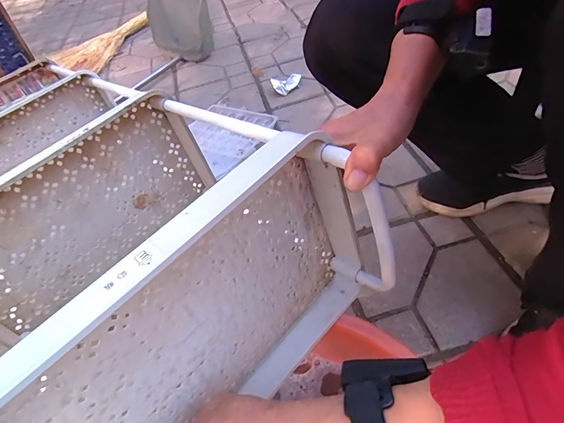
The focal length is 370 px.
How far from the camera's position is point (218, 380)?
392 mm

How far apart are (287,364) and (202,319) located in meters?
0.127

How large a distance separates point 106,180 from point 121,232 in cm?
8.7

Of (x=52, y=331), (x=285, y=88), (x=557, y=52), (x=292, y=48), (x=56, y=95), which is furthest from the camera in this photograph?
(x=292, y=48)

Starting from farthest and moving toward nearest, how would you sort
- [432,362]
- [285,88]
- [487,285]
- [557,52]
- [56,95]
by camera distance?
[285,88], [56,95], [487,285], [432,362], [557,52]

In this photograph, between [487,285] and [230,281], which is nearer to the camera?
[230,281]

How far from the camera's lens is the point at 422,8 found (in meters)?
0.346

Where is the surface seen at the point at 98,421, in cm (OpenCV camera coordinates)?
(-14.9, 17.2, 30.6)

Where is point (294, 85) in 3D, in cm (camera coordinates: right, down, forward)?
(3.6, -35.7, 105.3)

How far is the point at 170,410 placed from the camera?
1.177 feet

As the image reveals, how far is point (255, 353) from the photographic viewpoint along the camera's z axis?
0.420 m

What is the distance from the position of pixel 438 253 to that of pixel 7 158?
0.770 metres

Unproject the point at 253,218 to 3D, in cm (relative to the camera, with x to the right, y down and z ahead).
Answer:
(-2.7, 0.6, 34.6)

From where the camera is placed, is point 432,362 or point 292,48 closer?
point 432,362

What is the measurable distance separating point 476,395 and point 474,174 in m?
0.445

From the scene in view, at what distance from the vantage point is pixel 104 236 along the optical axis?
0.556m

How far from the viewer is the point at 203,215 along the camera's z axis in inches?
10.85

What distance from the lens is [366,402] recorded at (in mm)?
252

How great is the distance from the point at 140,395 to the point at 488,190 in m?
0.592

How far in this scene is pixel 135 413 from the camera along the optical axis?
0.331m

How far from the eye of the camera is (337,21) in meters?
0.446

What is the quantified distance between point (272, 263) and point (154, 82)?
103.3 centimetres

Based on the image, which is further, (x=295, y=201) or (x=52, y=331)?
(x=295, y=201)
